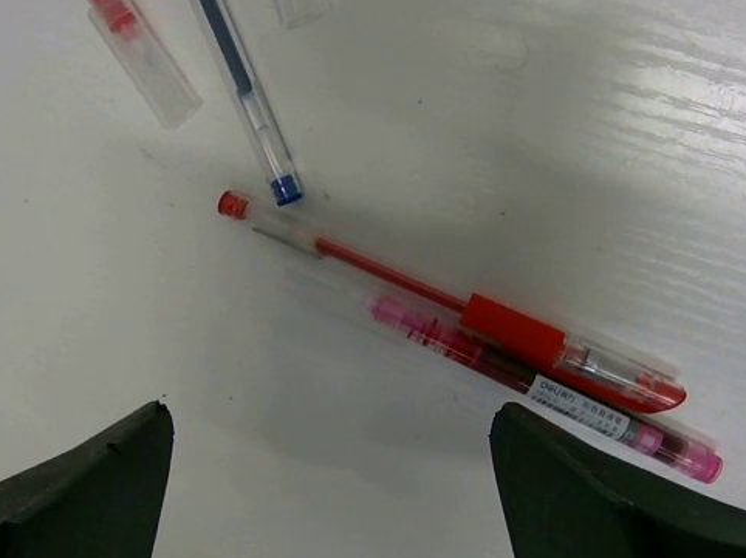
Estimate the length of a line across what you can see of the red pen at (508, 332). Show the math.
Physical size ≈ 14.7 cm
Opposite edges: (219, 209), (677, 405)
Size in pixels = √((677 - 219)² + (405 - 209)²) = 498 px
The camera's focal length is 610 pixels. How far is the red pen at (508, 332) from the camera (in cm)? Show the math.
Distance from the camera = focal length × physical size / size in pixels = 610 × 14.7 / 498 = 18.0 cm
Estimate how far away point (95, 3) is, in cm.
18.1
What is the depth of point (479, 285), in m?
0.181
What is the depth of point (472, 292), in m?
0.183
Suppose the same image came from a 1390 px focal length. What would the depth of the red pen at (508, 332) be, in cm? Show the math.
Distance from the camera = focal length × physical size / size in pixels = 1390 × 14.7 / 498 = 41.0 cm
